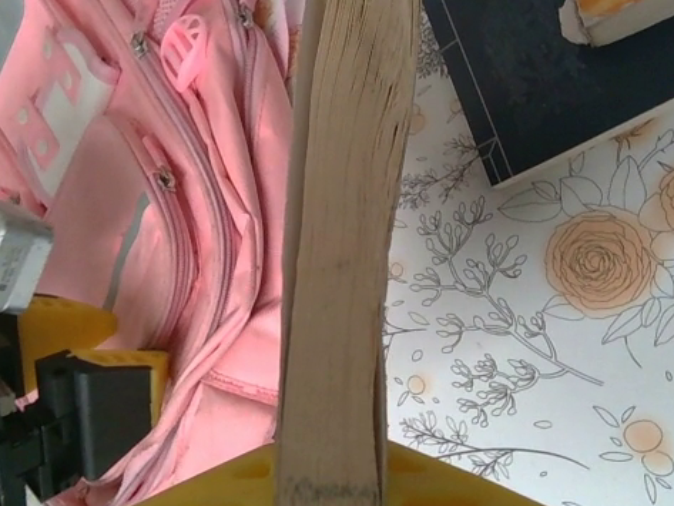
Operator: Does the gap between the lens and the navy book at column 535, row 86 exceed 0.4 m?
(A) Yes
(B) No
Robot: (B)
Operator: Does the gap between the lens and the spot at pixel column 630, row 471 exceed 0.36 m?
(A) No
(B) Yes
Robot: (A)
Operator: Does the gap between the lens and the spot at pixel column 570, row 69 exceed 0.3 m?
(A) Yes
(B) No
Robot: (B)
Operator: Does the gap between the lens and the spot at pixel column 93, row 217 exceed 0.7 m?
(A) Yes
(B) No
Robot: (B)
Operator: Does the gap between the lens and the spot at pixel column 238, row 341 exceed 0.4 m?
(A) Yes
(B) No
Robot: (B)
